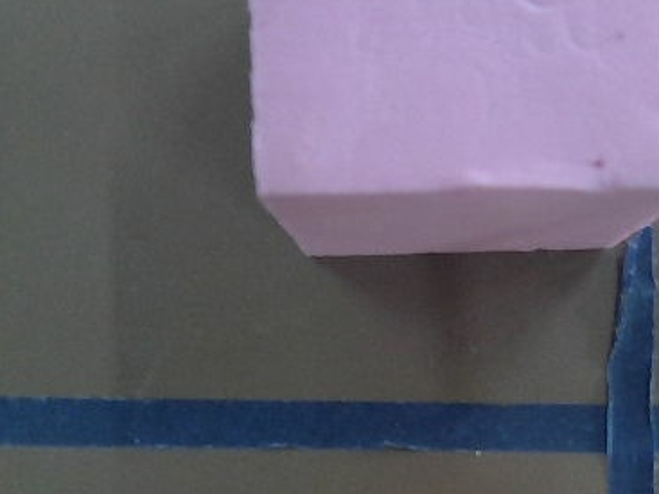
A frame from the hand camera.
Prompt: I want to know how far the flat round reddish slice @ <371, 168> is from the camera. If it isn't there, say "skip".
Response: skip

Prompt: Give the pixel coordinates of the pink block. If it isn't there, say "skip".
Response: <467, 40>

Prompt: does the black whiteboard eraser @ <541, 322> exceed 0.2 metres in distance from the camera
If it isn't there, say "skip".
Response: skip

